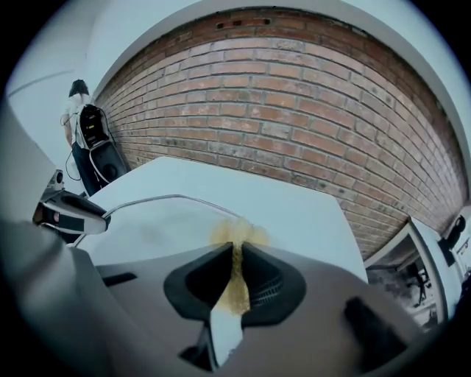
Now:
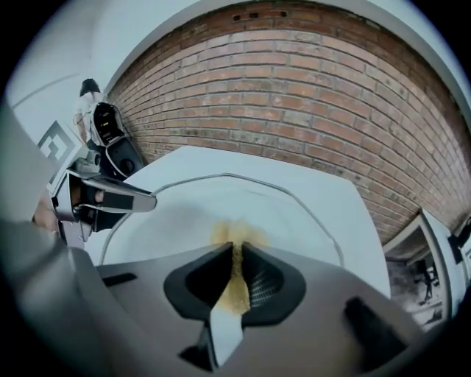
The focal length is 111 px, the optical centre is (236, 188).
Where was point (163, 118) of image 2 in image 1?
[145, 125]
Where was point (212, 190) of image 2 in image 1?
[174, 208]
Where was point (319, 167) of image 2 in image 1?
[300, 181]
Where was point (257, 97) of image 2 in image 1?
[234, 108]
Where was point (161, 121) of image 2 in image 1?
[143, 128]
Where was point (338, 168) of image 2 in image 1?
[320, 182]
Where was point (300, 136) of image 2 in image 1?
[279, 149]
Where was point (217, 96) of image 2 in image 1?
[196, 106]
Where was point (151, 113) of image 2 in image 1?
[135, 120]
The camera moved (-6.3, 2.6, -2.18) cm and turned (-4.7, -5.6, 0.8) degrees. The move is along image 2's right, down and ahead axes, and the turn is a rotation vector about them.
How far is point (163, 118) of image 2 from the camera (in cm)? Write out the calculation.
Same point in image 1: (145, 125)
Lens distortion: too large to triangulate
Depth by eye ≈ 65.4 cm
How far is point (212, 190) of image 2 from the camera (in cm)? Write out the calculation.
Same point in image 1: (174, 208)
Lens distortion: too large to triangulate
Depth by eye ≈ 29.2 cm
